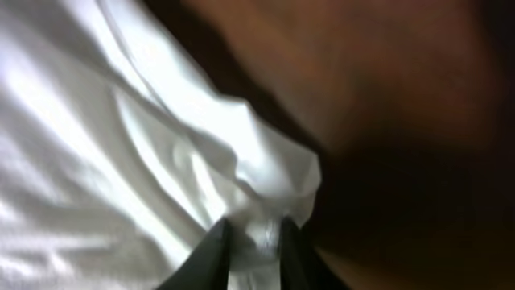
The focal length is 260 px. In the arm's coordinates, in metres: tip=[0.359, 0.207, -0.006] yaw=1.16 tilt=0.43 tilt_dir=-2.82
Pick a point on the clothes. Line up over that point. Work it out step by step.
Clothes: at (121, 161)
Where the gripper would land: (257, 235)
Offset right in the image: about -0.066 m
Offset up in the image: about 0.024 m
Image right, in the arm's axes = (cos(yaw), sin(yaw)) = (cos(1.16), sin(1.16)) = (0.399, 0.917)
Image up, in the arm's axes = (-sin(yaw), cos(yaw)) = (-0.917, 0.399)
Move = offset right * image right + offset up * image up = -0.066 * (0.399, 0.917) + 0.024 * (-0.917, 0.399) = (-0.048, -0.051) m
Goal = tip + move = (0.359, 0.207) + (-0.048, -0.051) = (0.311, 0.156) m
Length of the move = sqrt((-0.048)^2 + (-0.051)^2) = 0.070 m
Lined up to begin with (within 0.02 m)? 0.070 >= 0.02, so no
